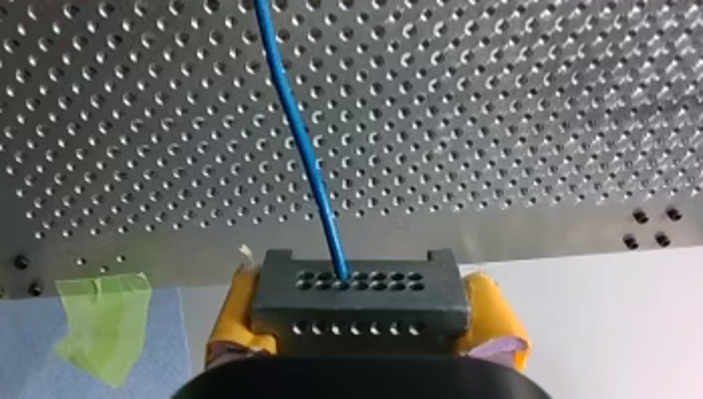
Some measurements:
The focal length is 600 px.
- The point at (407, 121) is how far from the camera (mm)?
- 428 millimeters
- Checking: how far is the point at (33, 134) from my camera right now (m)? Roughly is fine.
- 0.40 meters
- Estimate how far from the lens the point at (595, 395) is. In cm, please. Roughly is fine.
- 90 centimeters
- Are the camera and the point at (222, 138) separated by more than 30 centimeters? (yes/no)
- Yes
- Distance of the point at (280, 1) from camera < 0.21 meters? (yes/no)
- No
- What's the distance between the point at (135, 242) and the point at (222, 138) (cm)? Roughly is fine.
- 12 centimeters
